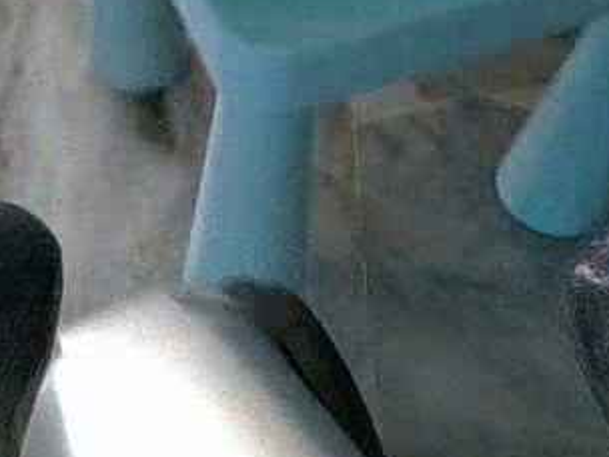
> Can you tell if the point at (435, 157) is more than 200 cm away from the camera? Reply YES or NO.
NO.
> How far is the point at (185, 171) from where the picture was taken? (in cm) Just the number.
62.7
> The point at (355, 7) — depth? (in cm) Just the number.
29.9
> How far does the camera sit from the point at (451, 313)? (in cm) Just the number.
58.9
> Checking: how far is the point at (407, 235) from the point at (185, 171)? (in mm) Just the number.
177
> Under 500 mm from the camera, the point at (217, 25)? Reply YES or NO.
YES.
